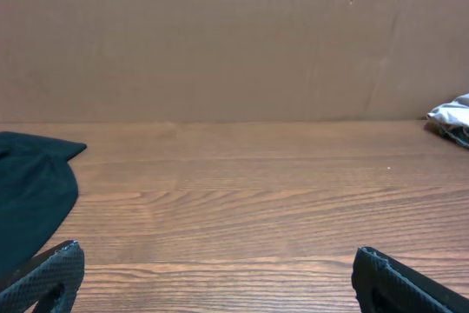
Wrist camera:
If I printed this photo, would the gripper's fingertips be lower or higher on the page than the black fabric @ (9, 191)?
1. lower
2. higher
1
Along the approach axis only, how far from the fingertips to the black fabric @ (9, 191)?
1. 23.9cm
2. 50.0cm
1
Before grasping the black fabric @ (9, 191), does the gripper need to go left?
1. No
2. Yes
2
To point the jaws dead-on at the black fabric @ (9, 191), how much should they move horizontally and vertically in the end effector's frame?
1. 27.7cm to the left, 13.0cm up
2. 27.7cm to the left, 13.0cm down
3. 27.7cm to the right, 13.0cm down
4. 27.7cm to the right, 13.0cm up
2
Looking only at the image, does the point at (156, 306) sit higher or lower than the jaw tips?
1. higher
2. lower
2
